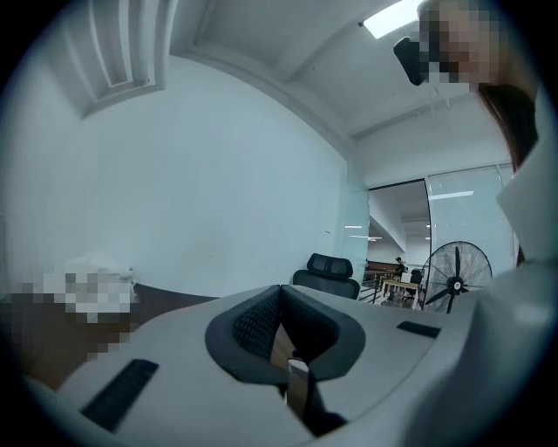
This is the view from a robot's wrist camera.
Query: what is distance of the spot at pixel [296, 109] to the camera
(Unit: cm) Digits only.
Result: 165
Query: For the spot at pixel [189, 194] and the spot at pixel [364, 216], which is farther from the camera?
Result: spot at pixel [364, 216]
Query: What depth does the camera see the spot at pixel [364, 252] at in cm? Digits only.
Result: 184
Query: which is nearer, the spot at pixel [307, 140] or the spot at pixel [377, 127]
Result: spot at pixel [307, 140]
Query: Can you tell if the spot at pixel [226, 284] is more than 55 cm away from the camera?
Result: Yep
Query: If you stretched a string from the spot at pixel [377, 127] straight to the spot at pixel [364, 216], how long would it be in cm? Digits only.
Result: 212
